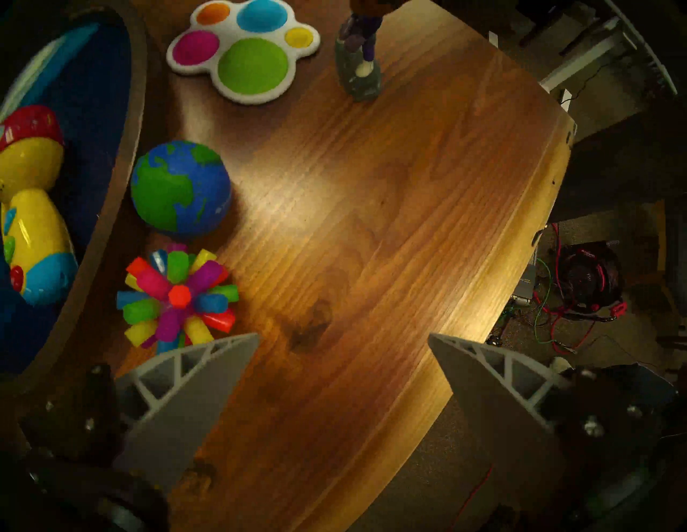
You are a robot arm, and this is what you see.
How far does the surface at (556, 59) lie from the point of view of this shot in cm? Around 121.4 centimetres
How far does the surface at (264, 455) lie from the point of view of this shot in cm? Around 19.9 centimetres
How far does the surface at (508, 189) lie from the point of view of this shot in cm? Around 24.2 centimetres
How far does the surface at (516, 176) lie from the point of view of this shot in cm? Around 24.5 centimetres
